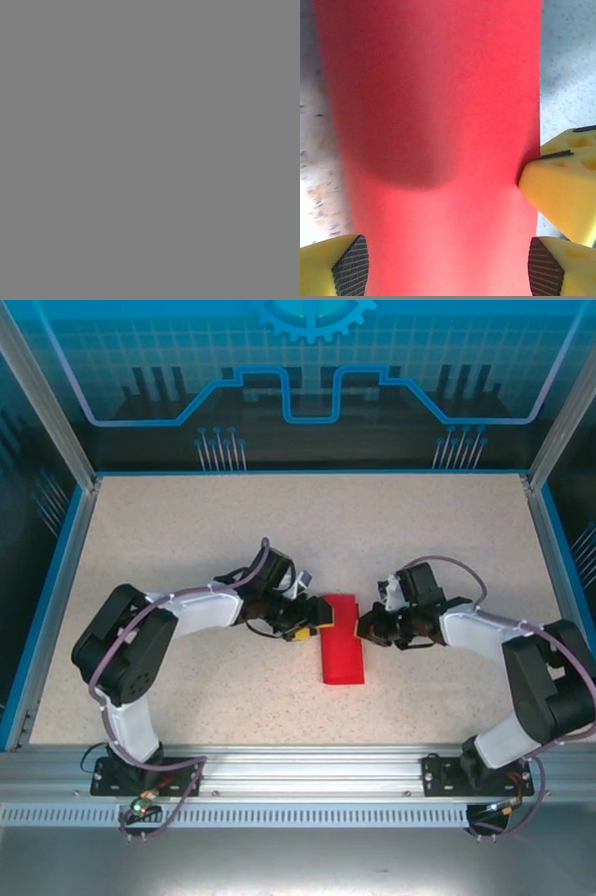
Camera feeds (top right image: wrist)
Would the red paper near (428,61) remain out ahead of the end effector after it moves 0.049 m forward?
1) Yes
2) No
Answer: 2
